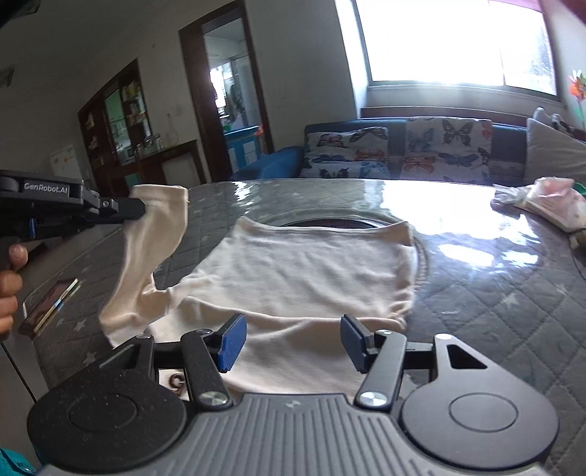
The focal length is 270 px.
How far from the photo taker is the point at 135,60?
229.2 cm

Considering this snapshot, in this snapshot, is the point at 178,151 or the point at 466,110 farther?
the point at 178,151

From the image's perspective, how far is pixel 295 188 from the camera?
638 millimetres

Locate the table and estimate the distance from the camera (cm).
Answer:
(494, 293), 22.8 cm

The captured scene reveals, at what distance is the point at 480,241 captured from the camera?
12.32 inches

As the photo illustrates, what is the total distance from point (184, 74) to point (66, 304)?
279.6cm

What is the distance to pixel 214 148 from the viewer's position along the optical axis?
2708 millimetres

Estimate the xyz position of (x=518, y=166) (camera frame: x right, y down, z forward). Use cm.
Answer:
(150.0, -57.9, 127.8)

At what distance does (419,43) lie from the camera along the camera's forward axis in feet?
5.94

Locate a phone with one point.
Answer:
(49, 306)

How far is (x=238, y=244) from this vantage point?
42.2cm

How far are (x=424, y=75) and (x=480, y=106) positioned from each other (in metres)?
0.62

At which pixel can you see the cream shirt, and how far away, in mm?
[311,271], 330 mm

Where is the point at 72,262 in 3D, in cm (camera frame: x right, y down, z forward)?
(-56.0, 2.3, 52.3)

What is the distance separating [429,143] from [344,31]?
1.11 meters

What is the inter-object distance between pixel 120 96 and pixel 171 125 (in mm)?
1238

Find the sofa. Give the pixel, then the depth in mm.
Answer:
(399,154), 1676 mm

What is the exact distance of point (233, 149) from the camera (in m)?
3.27

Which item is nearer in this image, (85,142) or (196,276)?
(196,276)

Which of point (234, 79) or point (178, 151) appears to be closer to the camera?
point (178, 151)

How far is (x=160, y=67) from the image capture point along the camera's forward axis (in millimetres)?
2257
